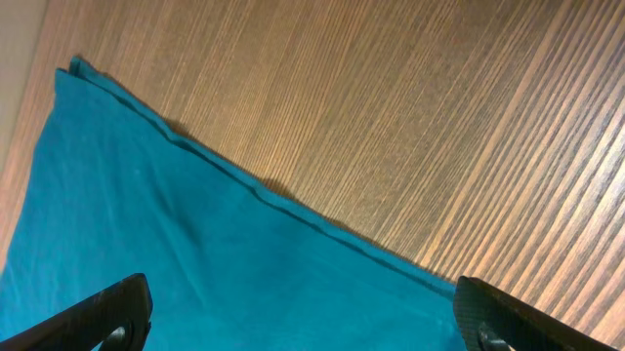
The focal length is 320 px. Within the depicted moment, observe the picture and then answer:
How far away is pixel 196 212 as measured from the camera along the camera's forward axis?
0.302 m

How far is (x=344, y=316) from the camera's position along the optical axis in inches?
9.98

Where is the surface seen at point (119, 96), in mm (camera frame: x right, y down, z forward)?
(-203, -84, 336)

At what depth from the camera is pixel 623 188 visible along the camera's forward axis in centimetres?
19.3

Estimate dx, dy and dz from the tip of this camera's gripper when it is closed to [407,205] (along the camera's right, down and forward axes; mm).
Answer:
(73, -12, 142)

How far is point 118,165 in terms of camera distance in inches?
13.25

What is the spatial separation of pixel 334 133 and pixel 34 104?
38.8cm

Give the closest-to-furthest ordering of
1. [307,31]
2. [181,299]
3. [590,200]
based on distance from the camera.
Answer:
[590,200] < [307,31] < [181,299]

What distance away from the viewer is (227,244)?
290 mm

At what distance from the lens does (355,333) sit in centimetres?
25.1

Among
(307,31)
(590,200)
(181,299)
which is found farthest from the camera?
(181,299)

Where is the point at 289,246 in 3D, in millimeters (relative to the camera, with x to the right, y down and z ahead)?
(-17, 61, 268)

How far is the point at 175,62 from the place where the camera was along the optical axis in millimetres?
311

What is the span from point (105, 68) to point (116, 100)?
1.66 inches

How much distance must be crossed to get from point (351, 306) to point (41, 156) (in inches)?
15.88

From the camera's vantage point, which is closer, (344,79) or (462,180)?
(462,180)

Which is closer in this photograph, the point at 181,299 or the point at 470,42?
the point at 470,42

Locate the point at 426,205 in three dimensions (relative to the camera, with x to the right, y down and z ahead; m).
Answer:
(0.086, 0.023, 0.232)

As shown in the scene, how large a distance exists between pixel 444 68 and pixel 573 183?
11.2 centimetres

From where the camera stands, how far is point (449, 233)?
22.7cm

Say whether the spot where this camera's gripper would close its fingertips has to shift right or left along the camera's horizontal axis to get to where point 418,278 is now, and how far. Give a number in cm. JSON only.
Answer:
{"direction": "right", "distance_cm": 8.1}

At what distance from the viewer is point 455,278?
0.227 meters

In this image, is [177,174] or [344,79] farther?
[177,174]

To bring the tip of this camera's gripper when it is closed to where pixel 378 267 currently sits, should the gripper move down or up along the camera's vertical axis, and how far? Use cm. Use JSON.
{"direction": "down", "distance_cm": 3.7}

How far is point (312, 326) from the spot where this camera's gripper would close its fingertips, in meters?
0.192

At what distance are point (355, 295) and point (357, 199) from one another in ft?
0.251

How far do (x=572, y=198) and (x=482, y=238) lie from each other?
5.9 centimetres
